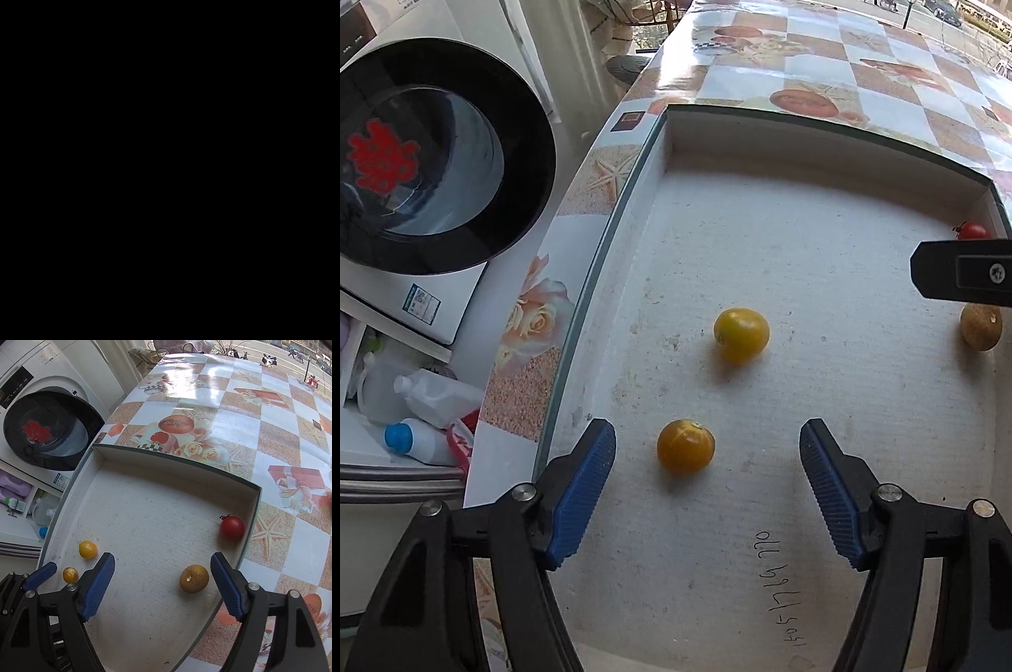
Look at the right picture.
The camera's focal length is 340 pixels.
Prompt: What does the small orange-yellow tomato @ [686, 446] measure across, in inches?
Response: 0.8 inches

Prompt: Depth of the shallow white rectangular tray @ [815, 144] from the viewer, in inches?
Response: 6.6 inches

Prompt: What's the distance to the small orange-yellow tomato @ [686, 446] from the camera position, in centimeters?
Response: 11.6 centimeters

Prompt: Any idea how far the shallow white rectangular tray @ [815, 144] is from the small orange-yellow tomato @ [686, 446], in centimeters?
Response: 17.2 centimeters

